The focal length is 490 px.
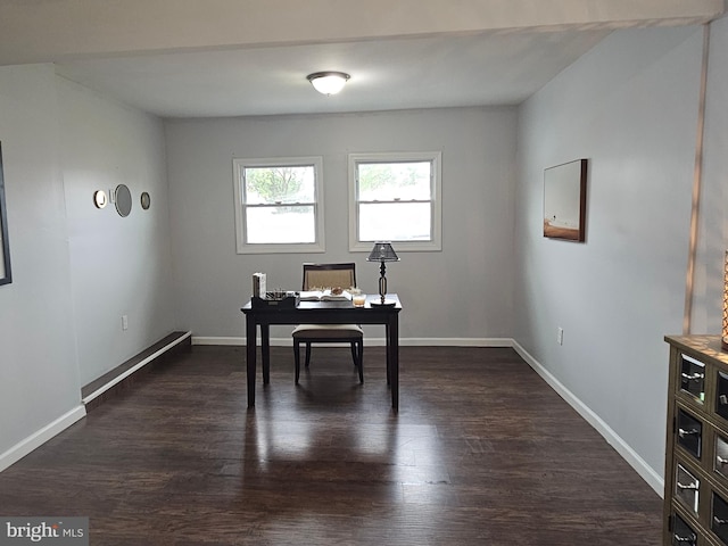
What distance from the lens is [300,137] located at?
16.3 feet

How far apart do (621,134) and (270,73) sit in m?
2.33

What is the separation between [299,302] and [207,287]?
6.48 feet

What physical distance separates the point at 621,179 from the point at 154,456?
10.2 feet

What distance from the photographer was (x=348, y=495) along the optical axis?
2438mm

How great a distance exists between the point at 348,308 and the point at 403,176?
2.06 meters

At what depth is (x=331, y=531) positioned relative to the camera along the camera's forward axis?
216 cm

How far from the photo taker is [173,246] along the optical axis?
5.25 m

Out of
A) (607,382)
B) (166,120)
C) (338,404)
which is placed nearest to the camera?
(607,382)

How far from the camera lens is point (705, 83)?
2.10 meters

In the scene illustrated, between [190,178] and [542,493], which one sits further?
[190,178]

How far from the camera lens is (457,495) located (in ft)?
7.93

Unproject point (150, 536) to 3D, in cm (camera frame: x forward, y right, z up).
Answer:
(214, -93, -115)

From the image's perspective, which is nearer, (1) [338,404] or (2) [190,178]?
(1) [338,404]

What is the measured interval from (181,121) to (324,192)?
167cm

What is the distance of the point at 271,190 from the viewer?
511cm

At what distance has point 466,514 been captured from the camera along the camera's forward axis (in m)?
2.26

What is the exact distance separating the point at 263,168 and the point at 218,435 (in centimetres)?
290

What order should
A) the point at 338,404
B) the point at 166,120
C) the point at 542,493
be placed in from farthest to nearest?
the point at 166,120 → the point at 338,404 → the point at 542,493

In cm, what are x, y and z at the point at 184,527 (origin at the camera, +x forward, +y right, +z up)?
(220, -80, -114)

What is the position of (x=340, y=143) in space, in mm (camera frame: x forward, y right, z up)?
(4953, -236, 1305)

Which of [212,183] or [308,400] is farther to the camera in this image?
[212,183]

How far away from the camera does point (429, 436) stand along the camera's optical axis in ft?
10.0
